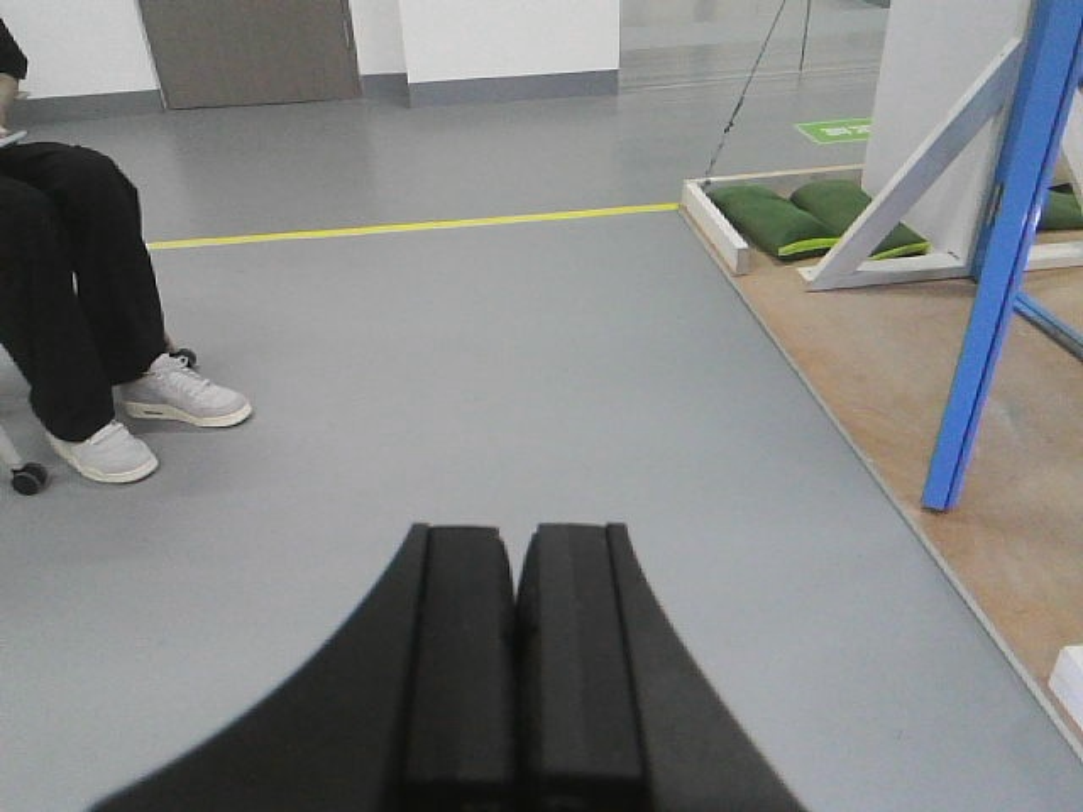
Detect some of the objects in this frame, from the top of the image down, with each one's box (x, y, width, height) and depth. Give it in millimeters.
- gray door: [140, 0, 220, 108]; 3894 mm
- blue metal post: [922, 0, 161, 511]; 1009 mm
- white wooden frame: [682, 39, 401, 252]; 2051 mm
- green cushion: [790, 179, 141, 80]; 2351 mm
- green cushion: [707, 184, 131, 77]; 2277 mm
- white sneaker: [120, 354, 132, 74]; 1718 mm
- white sneaker: [47, 421, 112, 63]; 1575 mm
- white box: [1049, 645, 34, 82]; 1046 mm

